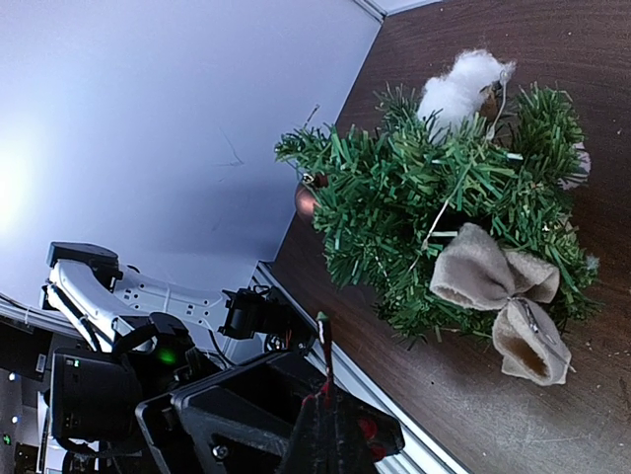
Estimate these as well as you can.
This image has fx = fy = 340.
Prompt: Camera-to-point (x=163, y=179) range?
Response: 65 cm

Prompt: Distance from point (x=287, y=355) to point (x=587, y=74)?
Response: 46 cm

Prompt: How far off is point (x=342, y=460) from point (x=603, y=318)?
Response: 32 cm

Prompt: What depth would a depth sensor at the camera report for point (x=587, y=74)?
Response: 29 cm

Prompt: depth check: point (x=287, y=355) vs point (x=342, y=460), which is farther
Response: point (x=287, y=355)

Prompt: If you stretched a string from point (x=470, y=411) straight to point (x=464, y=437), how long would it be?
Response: 3 cm

